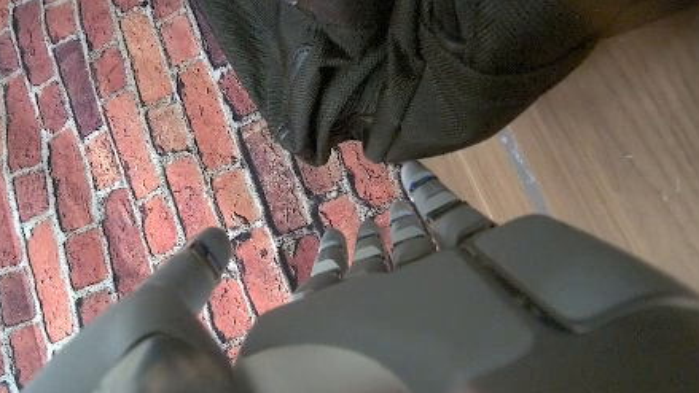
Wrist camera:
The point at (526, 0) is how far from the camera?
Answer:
9.8 cm
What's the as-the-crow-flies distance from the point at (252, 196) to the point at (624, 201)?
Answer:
45.1 cm
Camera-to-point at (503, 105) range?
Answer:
13.8 cm
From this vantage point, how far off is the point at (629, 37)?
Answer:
18.2 cm
